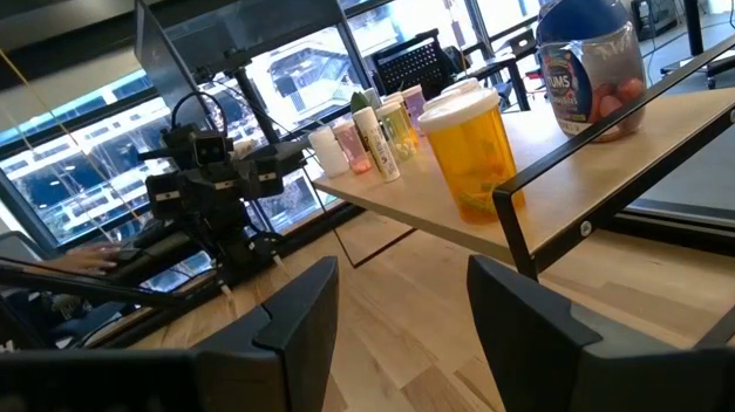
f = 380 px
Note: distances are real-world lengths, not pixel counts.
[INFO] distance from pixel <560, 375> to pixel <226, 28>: 4.03 meters
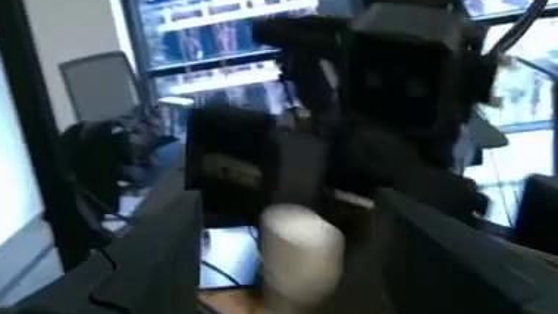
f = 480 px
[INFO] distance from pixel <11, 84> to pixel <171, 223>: 0.56 meters
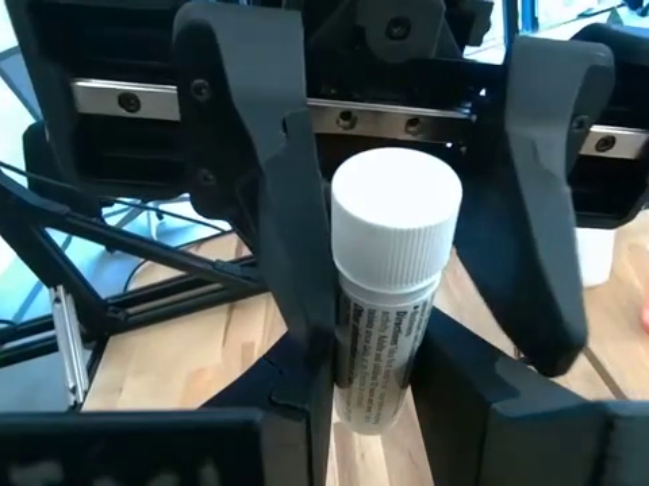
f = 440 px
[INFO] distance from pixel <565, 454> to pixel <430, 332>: 0.04 meters
